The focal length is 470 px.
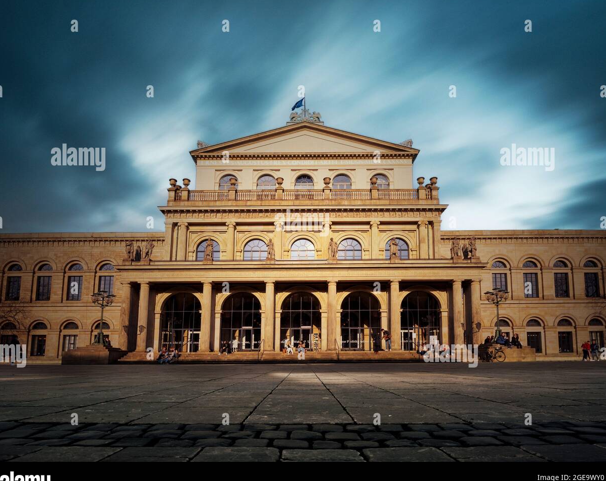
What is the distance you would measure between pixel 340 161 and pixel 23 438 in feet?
138

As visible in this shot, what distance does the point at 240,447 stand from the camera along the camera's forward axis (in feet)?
9.78

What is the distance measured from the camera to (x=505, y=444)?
122 inches

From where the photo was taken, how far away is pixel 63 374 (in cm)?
1491

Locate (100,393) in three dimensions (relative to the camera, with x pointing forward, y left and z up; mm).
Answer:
(7034, 3076, -2324)

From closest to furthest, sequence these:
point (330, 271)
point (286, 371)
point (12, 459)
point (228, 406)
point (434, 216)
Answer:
1. point (12, 459)
2. point (228, 406)
3. point (286, 371)
4. point (330, 271)
5. point (434, 216)

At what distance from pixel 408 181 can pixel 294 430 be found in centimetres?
4176

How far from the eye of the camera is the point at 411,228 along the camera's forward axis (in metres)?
40.8

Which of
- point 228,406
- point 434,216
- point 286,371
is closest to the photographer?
point 228,406

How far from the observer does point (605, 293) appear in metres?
43.6

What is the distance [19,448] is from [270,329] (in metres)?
31.1

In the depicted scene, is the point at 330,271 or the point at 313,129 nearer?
the point at 330,271

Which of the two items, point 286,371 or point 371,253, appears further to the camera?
point 371,253

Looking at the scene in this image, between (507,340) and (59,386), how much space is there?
28316 mm

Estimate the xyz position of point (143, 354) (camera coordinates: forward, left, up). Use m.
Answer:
(32.41, 11.12, -7.98)

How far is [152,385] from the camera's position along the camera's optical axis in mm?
9036

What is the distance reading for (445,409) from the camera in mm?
5050

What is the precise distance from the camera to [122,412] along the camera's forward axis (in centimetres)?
469

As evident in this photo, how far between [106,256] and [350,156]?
25042 mm

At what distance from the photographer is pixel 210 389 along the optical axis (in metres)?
7.73

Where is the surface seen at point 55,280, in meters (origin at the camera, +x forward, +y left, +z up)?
(43.81, 23.39, -3.78)

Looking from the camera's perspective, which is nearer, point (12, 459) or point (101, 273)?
point (12, 459)

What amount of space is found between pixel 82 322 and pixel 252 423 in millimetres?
43814
